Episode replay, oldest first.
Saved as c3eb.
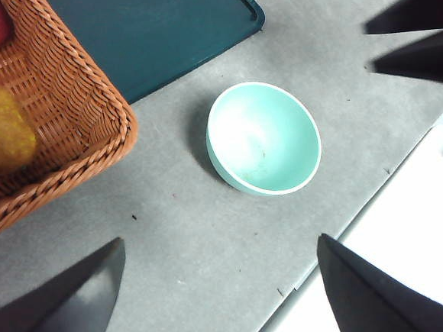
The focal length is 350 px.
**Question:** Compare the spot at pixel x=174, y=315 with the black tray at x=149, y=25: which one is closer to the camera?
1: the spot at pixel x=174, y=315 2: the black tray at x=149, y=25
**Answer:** 1

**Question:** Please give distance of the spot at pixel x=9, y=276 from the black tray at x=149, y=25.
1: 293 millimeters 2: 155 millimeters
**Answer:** 1

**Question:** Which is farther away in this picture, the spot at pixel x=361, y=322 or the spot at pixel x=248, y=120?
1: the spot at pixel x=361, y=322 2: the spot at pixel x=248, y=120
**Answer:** 2

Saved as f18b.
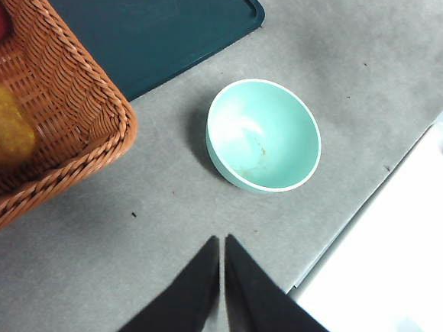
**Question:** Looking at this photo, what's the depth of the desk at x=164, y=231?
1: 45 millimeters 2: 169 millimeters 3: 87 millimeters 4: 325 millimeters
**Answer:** 4

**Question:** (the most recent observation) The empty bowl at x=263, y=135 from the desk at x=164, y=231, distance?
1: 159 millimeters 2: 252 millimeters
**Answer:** 1

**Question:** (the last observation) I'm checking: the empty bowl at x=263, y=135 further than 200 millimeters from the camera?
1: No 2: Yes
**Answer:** 2

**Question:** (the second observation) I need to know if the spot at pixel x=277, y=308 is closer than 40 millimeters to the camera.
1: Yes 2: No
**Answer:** 2

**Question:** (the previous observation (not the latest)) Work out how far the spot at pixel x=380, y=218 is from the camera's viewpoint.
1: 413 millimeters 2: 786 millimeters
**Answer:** 1

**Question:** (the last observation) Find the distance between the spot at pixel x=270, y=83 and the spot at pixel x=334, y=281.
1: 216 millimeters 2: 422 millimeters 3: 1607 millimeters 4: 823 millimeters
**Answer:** 1

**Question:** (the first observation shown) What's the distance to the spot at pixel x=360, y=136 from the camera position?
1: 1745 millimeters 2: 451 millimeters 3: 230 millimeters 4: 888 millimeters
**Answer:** 2

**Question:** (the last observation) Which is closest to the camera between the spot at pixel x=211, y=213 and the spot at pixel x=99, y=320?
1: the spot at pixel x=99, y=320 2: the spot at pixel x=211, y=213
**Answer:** 1

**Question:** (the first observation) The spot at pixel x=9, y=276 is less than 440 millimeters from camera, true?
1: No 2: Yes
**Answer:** 2

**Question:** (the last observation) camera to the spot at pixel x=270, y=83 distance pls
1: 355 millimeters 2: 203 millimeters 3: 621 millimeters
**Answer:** 1

